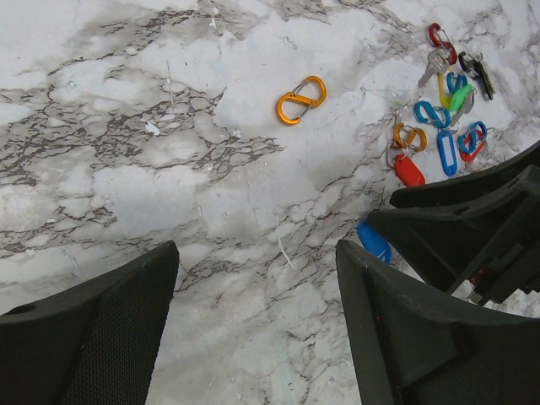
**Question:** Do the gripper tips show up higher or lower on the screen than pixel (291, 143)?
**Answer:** lower

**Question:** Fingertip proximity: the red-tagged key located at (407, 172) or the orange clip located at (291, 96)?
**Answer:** the orange clip

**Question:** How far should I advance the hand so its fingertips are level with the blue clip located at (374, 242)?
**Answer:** 0.07 m

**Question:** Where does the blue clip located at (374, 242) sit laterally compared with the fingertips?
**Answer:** 0.09 m right

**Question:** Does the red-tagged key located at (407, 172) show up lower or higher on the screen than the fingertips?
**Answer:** higher

